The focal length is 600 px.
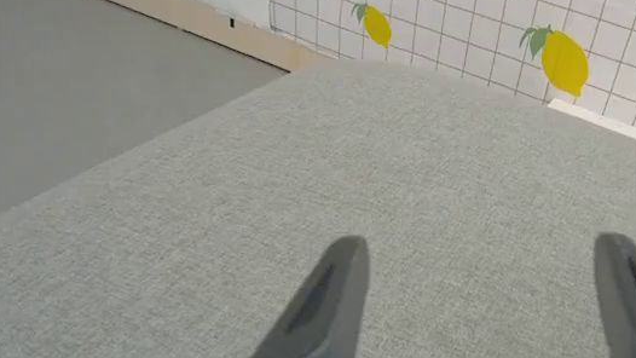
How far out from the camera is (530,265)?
26.1 cm

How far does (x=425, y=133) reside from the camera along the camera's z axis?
1.218 ft

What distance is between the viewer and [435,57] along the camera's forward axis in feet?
3.354

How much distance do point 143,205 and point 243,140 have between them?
7.7 centimetres

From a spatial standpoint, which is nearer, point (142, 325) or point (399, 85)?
point (142, 325)

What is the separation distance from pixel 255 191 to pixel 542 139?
18.6 centimetres

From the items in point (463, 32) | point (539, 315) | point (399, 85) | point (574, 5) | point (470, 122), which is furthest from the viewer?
point (463, 32)

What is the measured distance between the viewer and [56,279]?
0.274m

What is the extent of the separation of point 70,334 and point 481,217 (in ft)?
0.611

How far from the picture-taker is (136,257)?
282mm

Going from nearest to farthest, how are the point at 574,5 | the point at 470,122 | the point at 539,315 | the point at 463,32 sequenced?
the point at 539,315 → the point at 470,122 → the point at 574,5 → the point at 463,32

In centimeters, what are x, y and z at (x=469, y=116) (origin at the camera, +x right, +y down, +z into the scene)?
(10.2, -4.3, 39.4)

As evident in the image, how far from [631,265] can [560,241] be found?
200mm

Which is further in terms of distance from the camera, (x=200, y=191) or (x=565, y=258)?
(x=200, y=191)

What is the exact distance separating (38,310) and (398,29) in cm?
88.6

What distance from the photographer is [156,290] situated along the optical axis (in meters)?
0.262

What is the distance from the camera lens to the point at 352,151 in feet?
1.152

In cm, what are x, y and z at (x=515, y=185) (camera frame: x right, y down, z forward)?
(11.0, 0.3, 31.8)

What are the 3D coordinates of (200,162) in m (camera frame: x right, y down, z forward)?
(-0.062, -0.009, 0.350)

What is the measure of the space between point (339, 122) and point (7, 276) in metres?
0.193

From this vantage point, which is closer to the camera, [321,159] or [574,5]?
[321,159]

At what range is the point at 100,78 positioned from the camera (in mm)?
1236

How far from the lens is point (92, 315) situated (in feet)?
0.831
